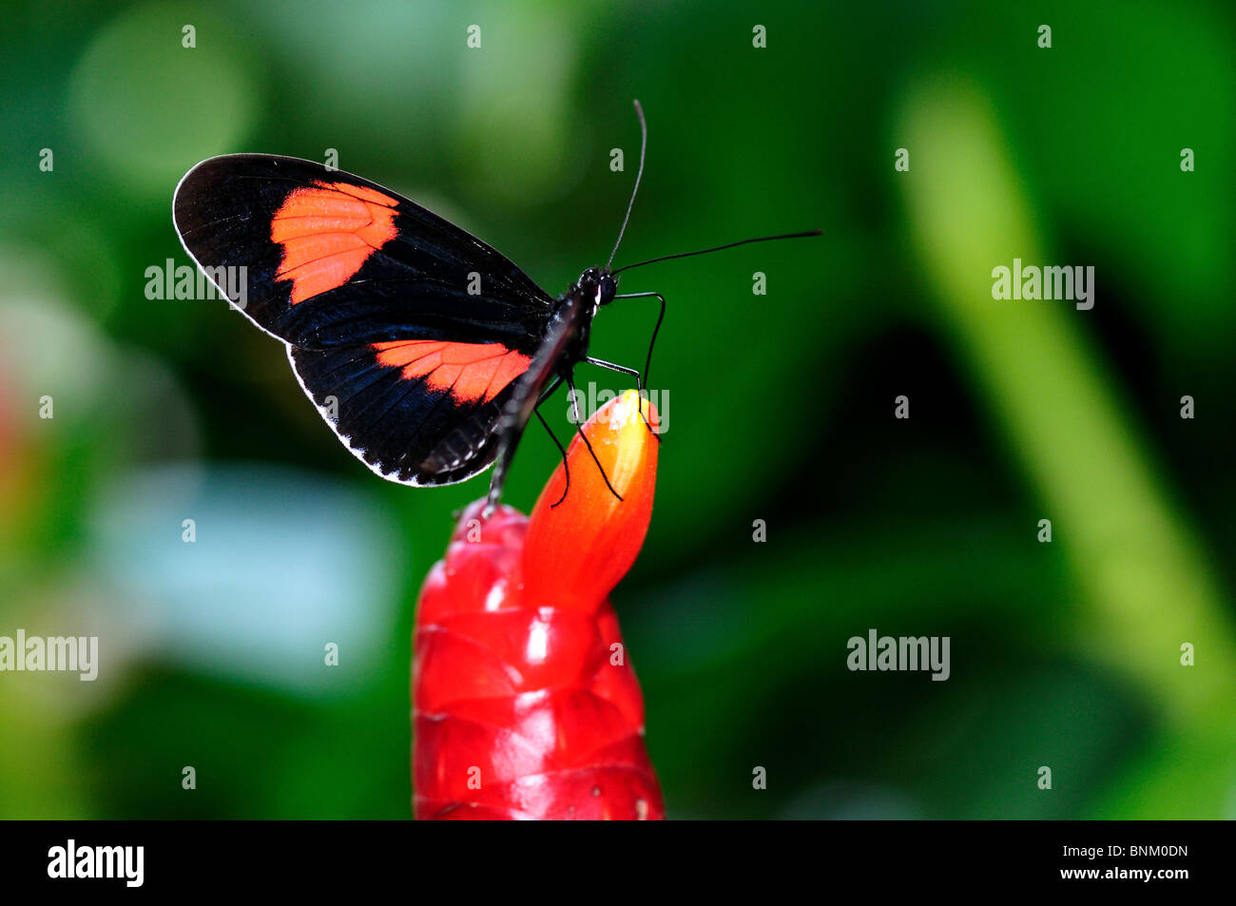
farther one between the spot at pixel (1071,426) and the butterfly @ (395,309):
The spot at pixel (1071,426)
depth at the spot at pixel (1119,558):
7.8 inches
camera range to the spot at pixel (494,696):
4.9 inches
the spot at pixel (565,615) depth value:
5.0 inches
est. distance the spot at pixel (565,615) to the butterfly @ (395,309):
1.5 inches
